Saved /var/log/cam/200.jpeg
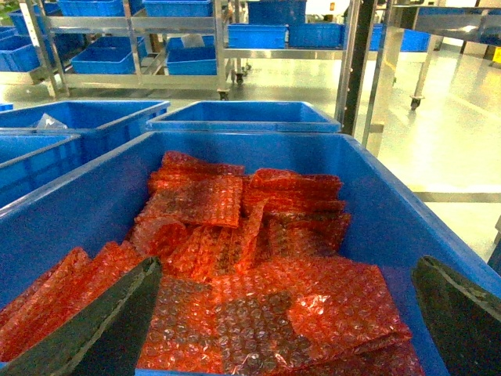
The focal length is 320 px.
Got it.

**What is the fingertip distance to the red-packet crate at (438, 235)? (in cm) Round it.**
16

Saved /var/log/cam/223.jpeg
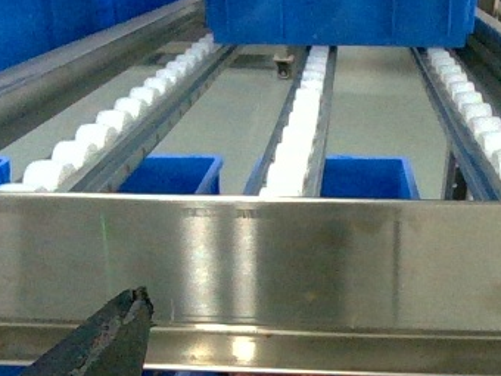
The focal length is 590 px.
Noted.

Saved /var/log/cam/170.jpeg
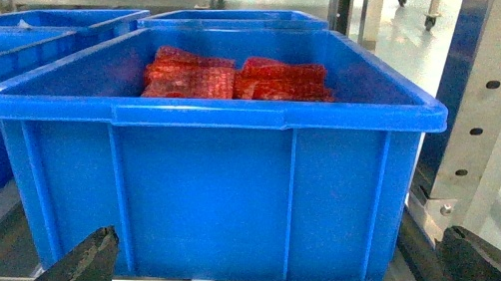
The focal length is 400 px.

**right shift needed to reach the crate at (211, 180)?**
no

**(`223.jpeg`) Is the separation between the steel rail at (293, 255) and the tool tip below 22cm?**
yes

